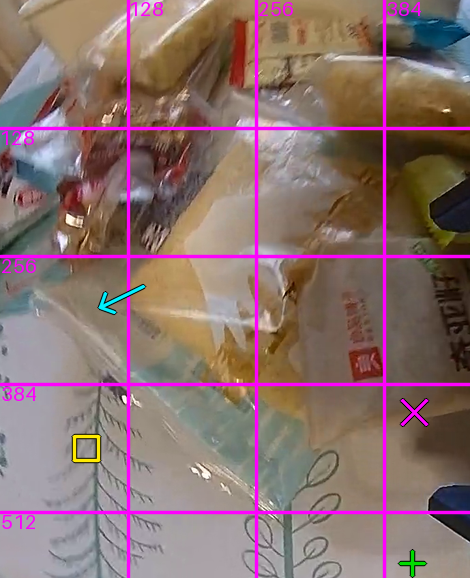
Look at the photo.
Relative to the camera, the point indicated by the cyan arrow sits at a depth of 16 cm.
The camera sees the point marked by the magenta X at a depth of 11 cm.
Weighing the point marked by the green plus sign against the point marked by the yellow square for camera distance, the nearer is the point marked by the green plus sign.
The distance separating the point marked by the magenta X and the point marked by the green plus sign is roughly 6 cm.
